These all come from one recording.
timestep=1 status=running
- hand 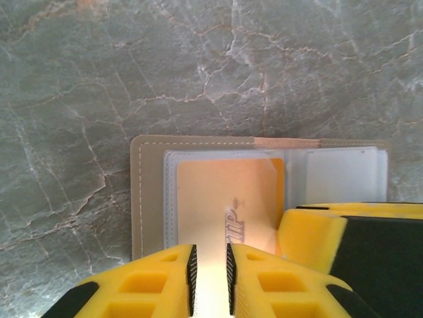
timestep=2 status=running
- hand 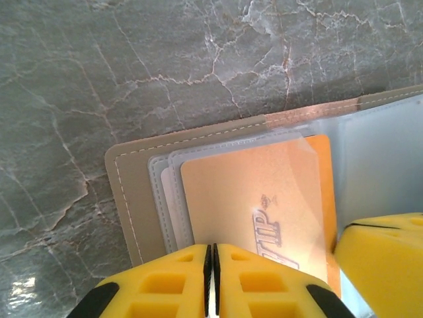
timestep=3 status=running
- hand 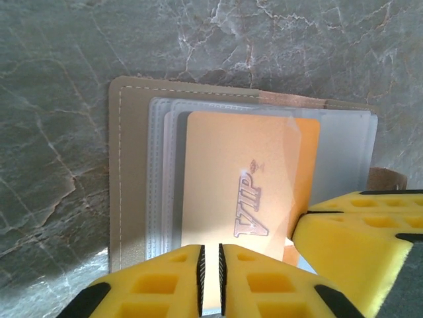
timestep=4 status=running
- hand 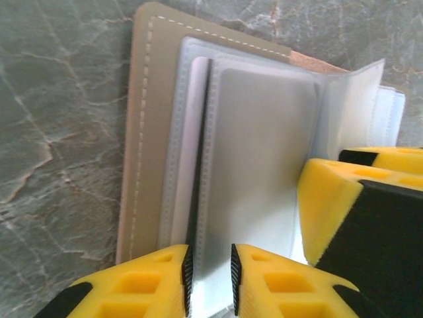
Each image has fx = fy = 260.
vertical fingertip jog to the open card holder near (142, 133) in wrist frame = 46 millimetres up.
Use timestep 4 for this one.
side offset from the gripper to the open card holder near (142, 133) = 21 millimetres left.
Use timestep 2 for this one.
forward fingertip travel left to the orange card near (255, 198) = 11 millimetres.
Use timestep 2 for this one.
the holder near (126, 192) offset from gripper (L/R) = 29 millimetres left.
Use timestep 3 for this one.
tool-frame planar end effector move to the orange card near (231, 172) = 8 millimetres right, then 25 millimetres up.
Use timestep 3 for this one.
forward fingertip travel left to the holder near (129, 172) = 15 millimetres.
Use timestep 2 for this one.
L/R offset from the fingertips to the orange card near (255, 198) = 16 millimetres right.
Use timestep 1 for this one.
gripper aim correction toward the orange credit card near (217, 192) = 3 millimetres right, then 8 millimetres up.
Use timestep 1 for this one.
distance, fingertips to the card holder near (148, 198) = 37 millimetres.
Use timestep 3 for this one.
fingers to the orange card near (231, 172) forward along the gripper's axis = 17 millimetres.
